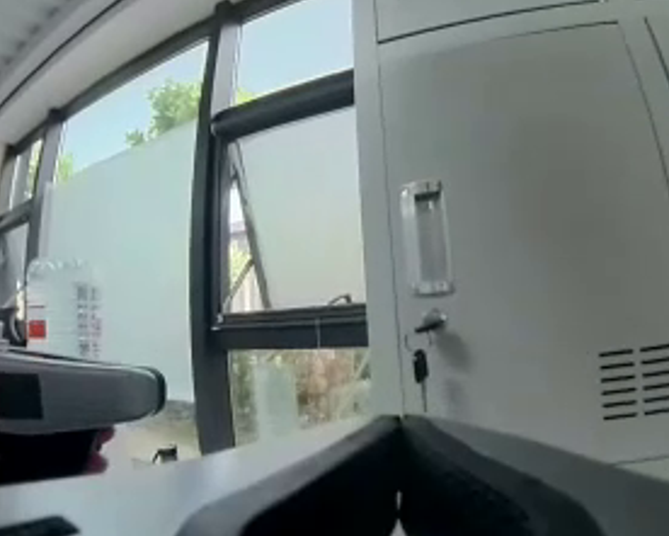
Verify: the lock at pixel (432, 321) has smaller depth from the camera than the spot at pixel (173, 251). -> yes
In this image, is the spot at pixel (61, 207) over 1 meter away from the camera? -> yes
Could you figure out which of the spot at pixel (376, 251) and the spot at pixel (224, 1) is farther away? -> the spot at pixel (224, 1)
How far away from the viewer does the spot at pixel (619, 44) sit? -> around 0.25 meters
